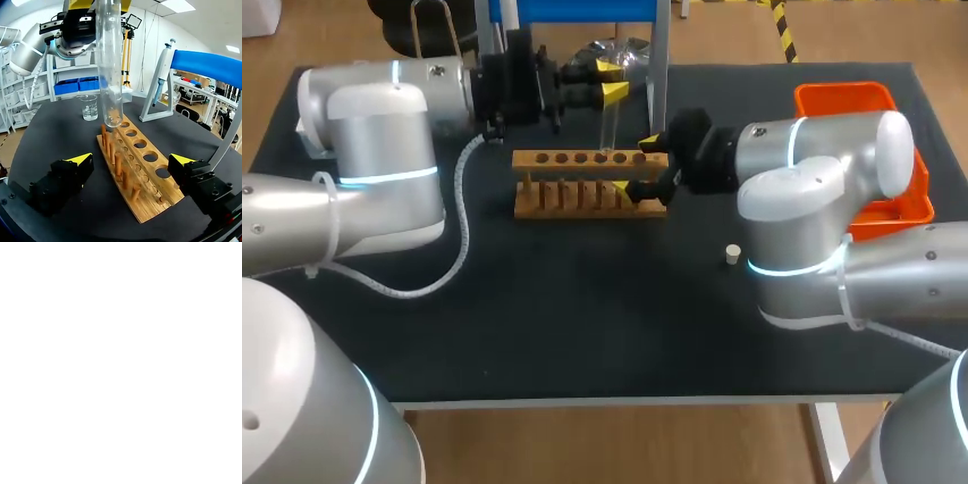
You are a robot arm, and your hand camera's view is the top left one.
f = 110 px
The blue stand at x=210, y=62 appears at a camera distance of 6.0 in.
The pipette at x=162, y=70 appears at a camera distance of 10.4 in.
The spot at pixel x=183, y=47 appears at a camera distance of 96.7 in.
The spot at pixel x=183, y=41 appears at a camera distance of 92.4 in.
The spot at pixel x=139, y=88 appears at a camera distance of 104.4 in.
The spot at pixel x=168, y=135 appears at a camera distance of 12.3 in.
